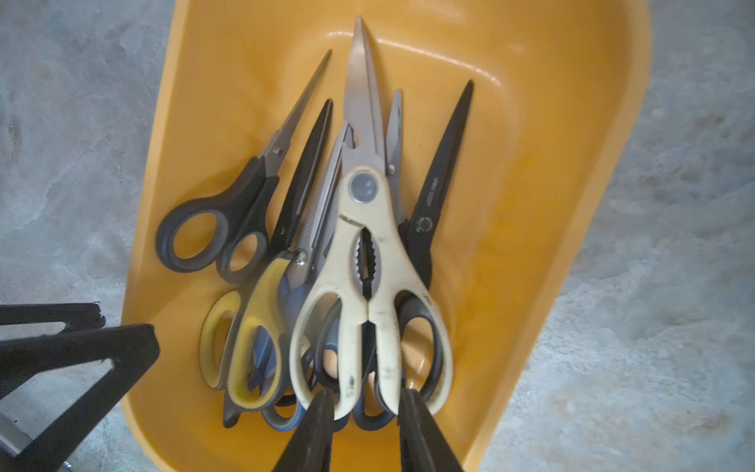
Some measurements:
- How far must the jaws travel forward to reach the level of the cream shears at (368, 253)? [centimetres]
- That'd be 6.2 centimetres.
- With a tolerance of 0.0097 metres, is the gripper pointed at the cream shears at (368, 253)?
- No
